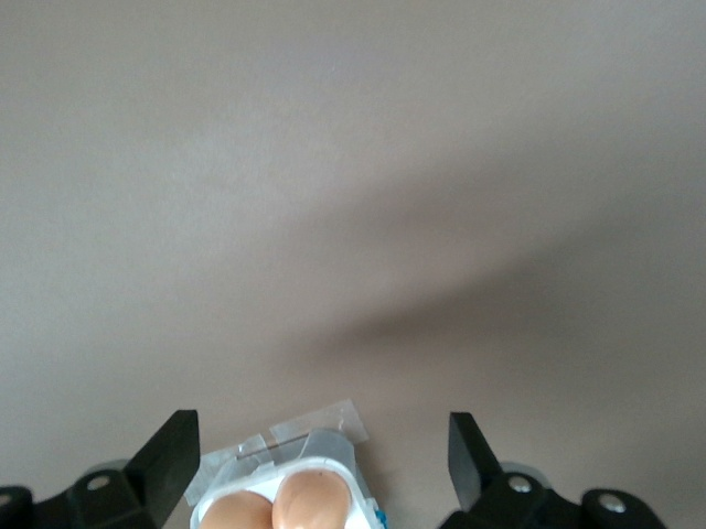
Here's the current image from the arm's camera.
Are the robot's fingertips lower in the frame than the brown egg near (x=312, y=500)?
No.
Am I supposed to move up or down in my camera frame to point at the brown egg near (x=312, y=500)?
Down.
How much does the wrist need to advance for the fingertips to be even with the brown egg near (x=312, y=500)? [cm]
Approx. 5 centimeters.
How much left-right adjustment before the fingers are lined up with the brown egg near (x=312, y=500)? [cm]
1 centimeter to the left.
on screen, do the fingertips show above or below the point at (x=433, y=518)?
In the photo, the fingertips are above the point at (x=433, y=518).
